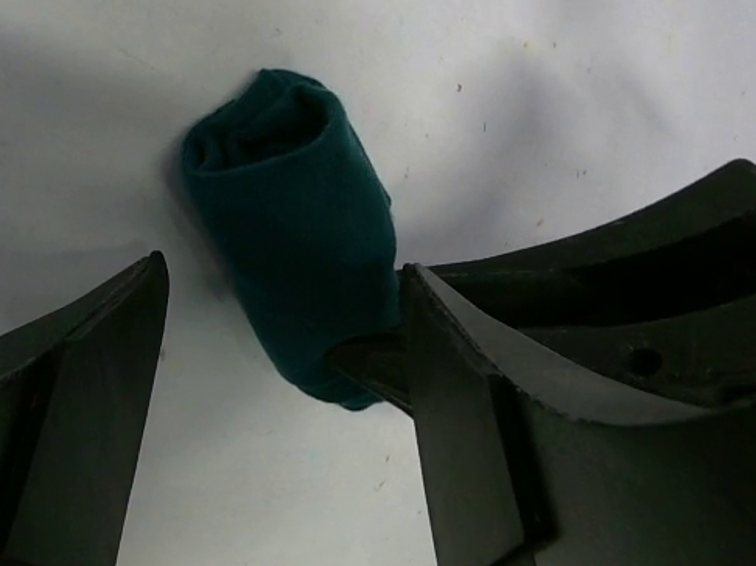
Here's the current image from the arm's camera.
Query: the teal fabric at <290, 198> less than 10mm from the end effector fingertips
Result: No
